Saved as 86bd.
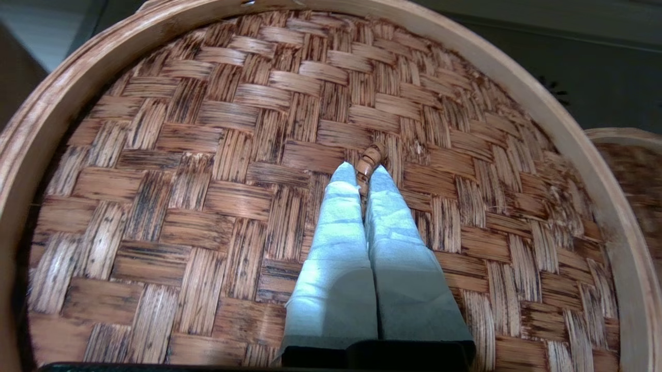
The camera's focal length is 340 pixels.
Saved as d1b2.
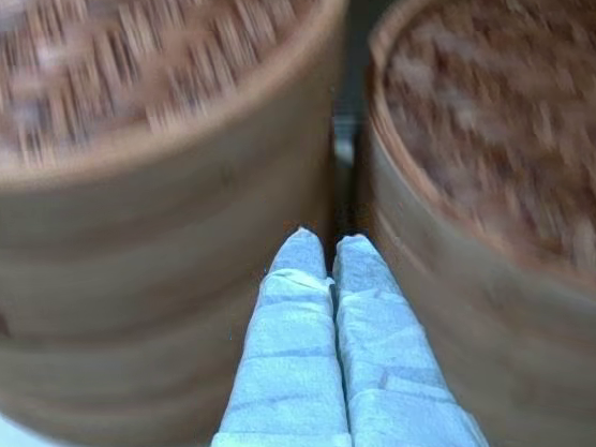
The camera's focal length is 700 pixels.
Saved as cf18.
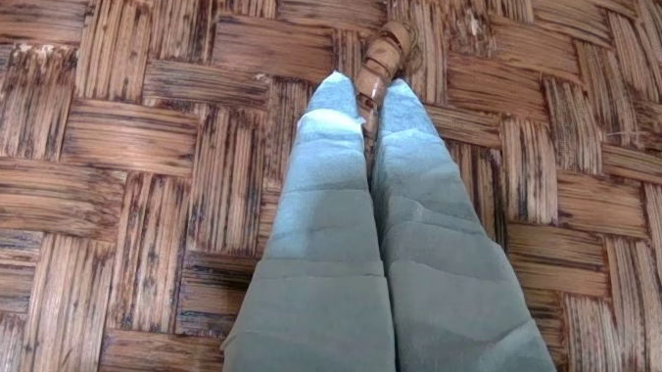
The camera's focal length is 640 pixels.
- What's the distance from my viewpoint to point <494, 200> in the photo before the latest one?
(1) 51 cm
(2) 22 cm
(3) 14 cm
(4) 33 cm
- 4
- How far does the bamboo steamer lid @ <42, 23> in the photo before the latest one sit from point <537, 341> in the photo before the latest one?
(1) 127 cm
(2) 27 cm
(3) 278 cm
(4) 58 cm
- 2
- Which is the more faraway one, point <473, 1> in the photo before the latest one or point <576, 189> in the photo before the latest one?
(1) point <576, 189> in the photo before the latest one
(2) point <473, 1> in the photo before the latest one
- 2
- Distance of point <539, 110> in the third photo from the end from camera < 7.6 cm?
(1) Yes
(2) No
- 2
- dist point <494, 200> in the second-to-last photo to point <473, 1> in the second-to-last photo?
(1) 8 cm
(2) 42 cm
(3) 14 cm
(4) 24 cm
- 3
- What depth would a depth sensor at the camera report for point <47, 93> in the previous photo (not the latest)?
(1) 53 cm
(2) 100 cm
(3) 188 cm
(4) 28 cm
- 4
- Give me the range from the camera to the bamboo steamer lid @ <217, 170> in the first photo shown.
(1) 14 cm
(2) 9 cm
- 1
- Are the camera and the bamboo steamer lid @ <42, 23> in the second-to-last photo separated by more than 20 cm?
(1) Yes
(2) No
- 1
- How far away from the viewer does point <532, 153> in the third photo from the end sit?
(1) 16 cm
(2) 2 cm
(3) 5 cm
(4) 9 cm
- 1
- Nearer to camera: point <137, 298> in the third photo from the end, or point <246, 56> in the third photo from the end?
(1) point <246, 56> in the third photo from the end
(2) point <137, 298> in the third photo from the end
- 2
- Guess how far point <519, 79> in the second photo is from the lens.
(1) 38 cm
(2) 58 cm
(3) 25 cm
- 1
